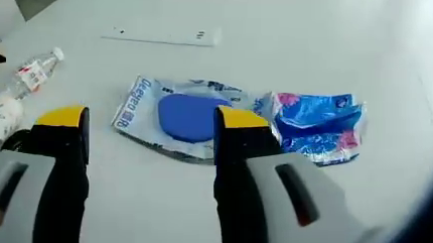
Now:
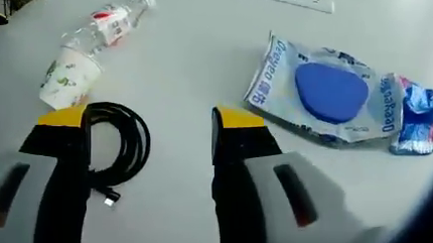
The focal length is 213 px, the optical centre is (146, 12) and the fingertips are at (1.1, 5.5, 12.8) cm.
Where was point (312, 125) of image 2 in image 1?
[165, 144]
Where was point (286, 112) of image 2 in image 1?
[144, 134]
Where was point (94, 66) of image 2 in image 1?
[18, 105]
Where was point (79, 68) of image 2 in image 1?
[6, 106]
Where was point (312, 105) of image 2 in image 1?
[167, 128]
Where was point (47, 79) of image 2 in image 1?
out of view
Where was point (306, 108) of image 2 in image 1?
[164, 130]
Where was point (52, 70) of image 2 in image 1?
out of view
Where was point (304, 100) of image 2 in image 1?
[162, 124]
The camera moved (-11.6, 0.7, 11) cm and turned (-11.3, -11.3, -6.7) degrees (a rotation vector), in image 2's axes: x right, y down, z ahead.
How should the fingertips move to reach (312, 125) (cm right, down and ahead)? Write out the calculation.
In image 1: (165, 144)
Lens distortion: too large to triangulate
Depth by eye: about 14.6 cm
Right of the camera: about 17.4 cm
Down from the camera: about 11.8 cm
From the fingertips = (right, down, depth) - fingertips = (17.4, 11.8, 14.6) - (1.1, 5.5, 12.8) = (16.3, 6.3, 1.8) cm
Is that point where the fingertips would close? no
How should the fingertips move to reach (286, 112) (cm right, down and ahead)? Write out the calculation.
In image 1: (144, 134)
Lens distortion: too large to triangulate
Depth by eye: about 17.4 cm
Right of the camera: about 15.2 cm
Down from the camera: about 10.8 cm
From the fingertips = (right, down, depth) - fingertips = (15.2, 10.8, 17.4) - (1.1, 5.5, 12.8) = (14.1, 5.3, 4.6) cm
Is that point where the fingertips would close? no
